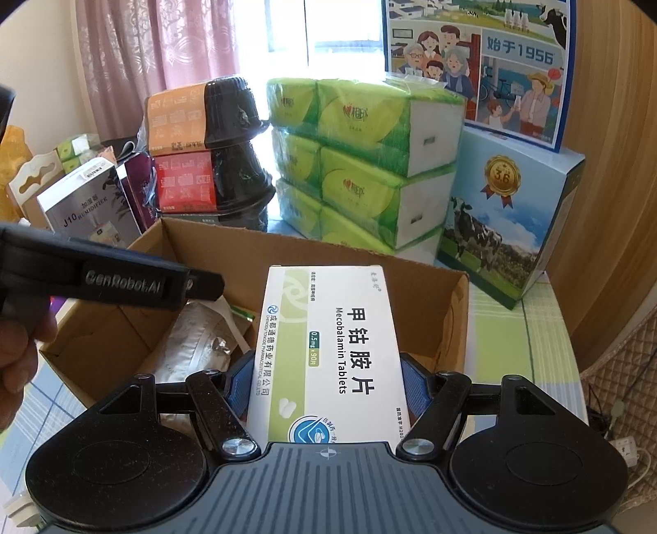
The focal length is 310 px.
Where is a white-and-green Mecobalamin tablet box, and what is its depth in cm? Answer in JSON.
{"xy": [327, 369], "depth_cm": 12.3}
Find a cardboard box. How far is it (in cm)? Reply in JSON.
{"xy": [514, 189], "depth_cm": 27.6}
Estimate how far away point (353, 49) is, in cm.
110.3
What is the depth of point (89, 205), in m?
0.34
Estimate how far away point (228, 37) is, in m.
0.89
